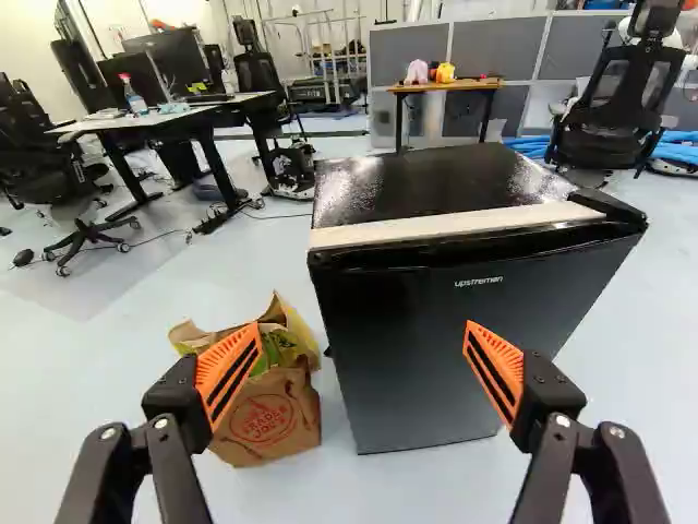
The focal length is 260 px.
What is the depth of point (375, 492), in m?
0.746
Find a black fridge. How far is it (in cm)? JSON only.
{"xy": [432, 240], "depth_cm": 34.1}
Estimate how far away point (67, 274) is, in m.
1.698
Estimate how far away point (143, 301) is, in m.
1.443
